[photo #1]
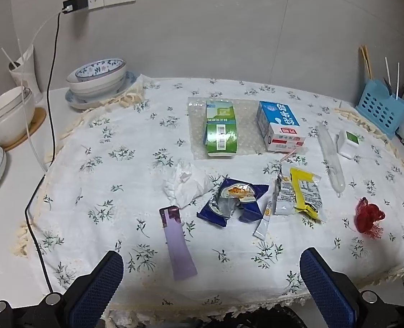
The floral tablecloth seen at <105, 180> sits 0.33 m from the camera.
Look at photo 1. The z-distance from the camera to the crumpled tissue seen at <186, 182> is 0.31 m.
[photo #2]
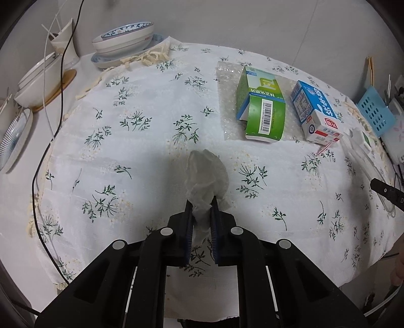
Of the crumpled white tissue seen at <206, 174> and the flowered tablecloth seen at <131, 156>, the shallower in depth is the crumpled white tissue.
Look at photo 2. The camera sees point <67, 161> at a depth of 0.15 m.
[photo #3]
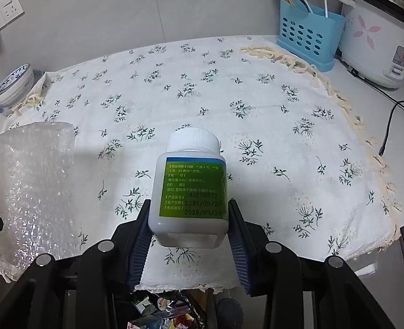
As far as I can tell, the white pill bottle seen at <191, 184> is 0.10 m from the camera.
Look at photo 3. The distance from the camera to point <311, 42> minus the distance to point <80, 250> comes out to 0.14 m.
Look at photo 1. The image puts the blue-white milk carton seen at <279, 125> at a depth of 0.38 m.
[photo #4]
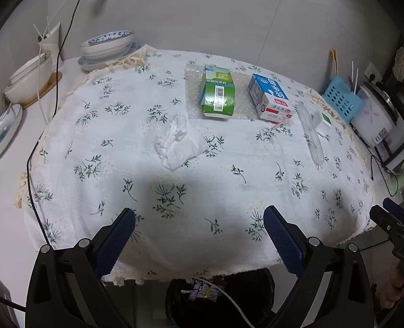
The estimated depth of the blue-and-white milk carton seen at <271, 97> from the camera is 0.26 m.
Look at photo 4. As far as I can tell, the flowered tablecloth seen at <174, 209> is 0.17 m from the camera.
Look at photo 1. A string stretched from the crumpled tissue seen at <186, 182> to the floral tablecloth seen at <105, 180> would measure 0.13 m.
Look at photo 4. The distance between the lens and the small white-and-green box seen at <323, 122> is 0.30 m.
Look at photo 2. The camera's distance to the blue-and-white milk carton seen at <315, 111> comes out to 0.17 m.
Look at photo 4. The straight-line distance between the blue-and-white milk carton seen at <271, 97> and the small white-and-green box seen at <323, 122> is 0.17 m.
